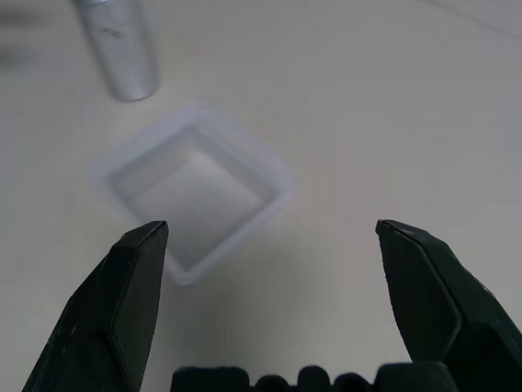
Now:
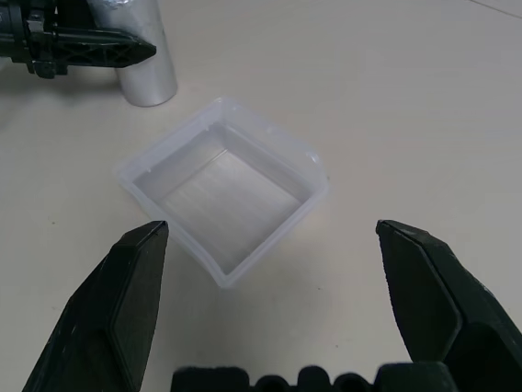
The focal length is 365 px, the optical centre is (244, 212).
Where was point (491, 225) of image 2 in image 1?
[442, 232]
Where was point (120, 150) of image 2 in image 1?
[98, 146]
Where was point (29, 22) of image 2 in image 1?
moved
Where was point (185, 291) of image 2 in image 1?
hidden
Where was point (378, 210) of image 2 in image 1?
[338, 213]
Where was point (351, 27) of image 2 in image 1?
[331, 31]
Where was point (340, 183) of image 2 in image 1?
[305, 186]
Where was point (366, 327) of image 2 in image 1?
[315, 324]
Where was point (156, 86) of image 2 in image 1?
[136, 84]
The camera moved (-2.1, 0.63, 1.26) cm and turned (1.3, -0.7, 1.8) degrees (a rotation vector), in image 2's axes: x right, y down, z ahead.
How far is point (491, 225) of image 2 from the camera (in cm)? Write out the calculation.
In image 1: (442, 232)
Lens distortion: small
With the camera's turn undone = (442, 232) rotated by (-1.3, 0.7, -1.8) degrees = (449, 234)
Parallax in x = 449 - 491 = -42 px
Pixels from centre = 449 - 244 = 205 px
Depth = (focal length * move right - pixels from centre * move ahead) / parallax = (365 * (-2.1) - 205 * 1.26) / (-42) = (-766.5 - 258.3) / (-42) = -1024.8 / (-42) = 24.4 cm
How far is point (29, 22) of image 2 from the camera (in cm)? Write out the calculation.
In image 1: it moved, so can't triangulate
Depth ~ 26.6 cm
